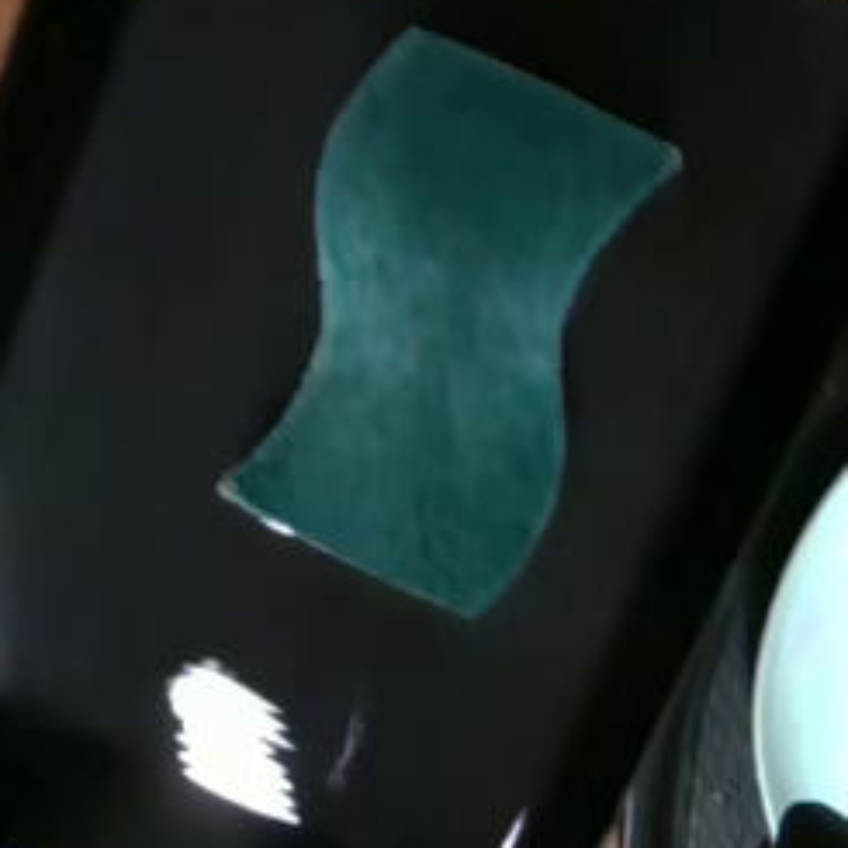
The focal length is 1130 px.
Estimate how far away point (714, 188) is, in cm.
26.8
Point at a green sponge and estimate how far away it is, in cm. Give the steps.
Pixel: (486, 178)
Opposite edges: (352, 563), (529, 78)
Size in the image = sqrt((529 - 352)**2 + (563 - 78)**2) = 516 px
True size ~ 11.3 cm
Depth = focal length * true size / size in the image = 1130 * 11.3 / 516 = 24.7 cm
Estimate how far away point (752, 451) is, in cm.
25.5
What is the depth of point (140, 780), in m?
0.30
